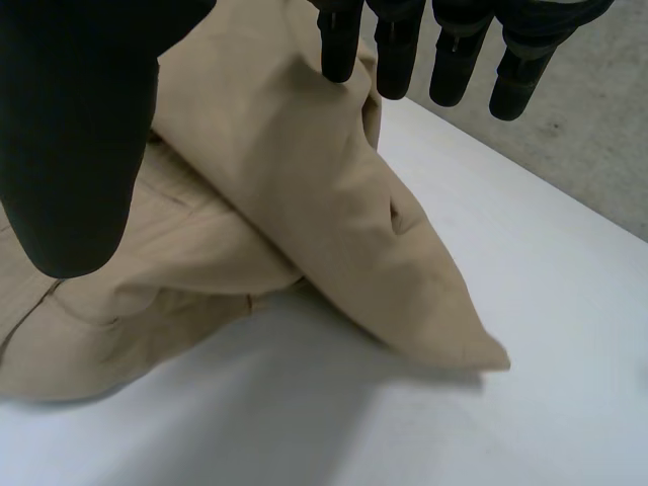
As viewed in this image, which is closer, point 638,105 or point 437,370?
point 437,370

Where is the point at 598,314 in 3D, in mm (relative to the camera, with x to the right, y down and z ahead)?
(256, 69, 364)

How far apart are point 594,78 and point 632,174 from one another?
0.492 feet

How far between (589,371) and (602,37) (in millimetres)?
492

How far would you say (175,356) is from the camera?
187 millimetres

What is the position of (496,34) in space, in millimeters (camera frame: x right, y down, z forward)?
(275, -319, 616)

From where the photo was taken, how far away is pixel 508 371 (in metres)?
0.26

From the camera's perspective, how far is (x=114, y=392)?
0.545 ft

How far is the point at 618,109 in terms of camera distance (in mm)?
561

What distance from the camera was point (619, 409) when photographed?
0.888ft

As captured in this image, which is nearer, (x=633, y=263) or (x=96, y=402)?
(x=96, y=402)

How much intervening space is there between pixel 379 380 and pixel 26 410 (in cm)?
15.9

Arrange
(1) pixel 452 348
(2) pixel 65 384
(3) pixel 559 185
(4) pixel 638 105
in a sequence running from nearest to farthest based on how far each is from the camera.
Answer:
(2) pixel 65 384 → (1) pixel 452 348 → (4) pixel 638 105 → (3) pixel 559 185

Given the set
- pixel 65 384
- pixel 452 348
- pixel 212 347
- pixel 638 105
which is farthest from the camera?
pixel 638 105

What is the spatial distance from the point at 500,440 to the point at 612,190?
1.785 ft

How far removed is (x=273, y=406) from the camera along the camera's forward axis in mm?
186

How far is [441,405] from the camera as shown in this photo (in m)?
0.22

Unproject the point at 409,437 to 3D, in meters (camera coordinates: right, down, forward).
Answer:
(0.045, 0.099, 0.198)

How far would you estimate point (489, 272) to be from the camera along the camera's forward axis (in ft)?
1.15

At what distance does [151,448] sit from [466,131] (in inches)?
26.84

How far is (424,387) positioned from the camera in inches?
8.91

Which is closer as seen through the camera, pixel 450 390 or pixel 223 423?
pixel 223 423

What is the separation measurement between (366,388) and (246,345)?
0.07 m
